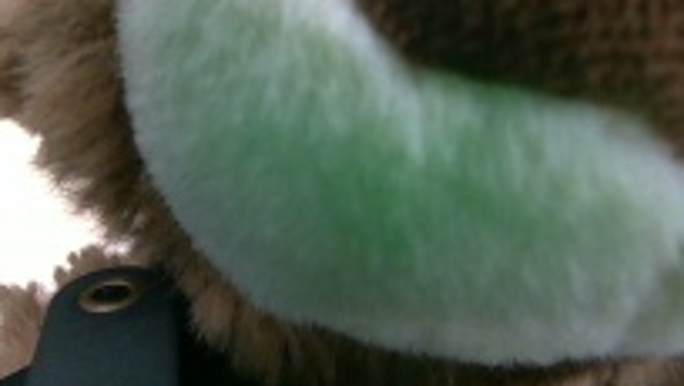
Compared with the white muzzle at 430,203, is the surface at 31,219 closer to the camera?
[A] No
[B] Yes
A
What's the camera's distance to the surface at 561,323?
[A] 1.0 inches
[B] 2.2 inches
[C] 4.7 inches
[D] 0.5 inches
B
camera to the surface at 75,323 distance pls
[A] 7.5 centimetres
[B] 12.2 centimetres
A
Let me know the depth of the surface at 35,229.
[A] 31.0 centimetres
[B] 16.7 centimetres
A
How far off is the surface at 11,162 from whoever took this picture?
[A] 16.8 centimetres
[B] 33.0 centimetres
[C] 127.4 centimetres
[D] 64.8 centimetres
B
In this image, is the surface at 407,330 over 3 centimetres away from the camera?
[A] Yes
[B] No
A
